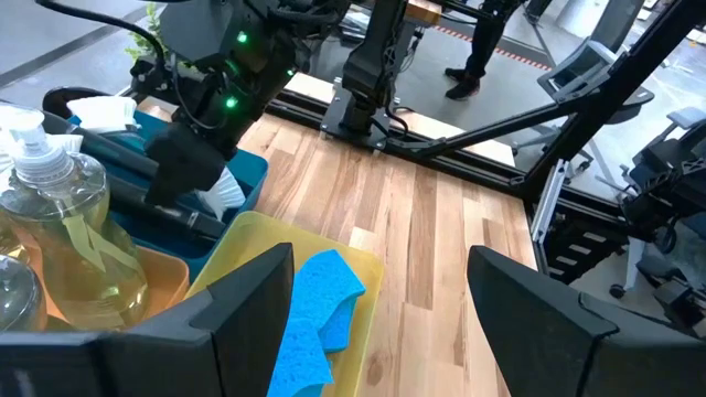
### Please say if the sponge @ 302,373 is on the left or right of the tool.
left

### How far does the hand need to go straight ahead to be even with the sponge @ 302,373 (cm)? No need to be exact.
17

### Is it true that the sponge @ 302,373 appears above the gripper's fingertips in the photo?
no

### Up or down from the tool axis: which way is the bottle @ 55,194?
down

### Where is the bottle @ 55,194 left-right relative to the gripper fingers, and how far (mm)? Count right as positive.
-210

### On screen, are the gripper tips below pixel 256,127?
yes

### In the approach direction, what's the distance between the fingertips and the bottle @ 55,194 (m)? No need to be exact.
0.12

